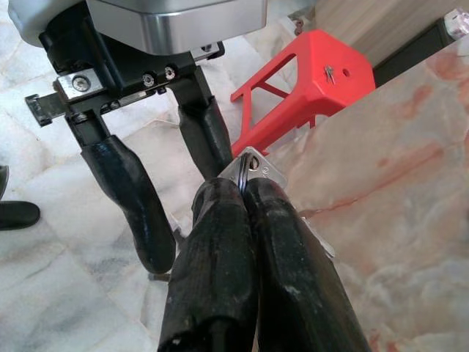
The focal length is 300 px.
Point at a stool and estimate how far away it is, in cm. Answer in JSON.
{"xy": [334, 78], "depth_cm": 81.8}
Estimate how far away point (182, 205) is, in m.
0.930
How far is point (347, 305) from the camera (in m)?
0.060
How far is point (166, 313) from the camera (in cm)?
6.1
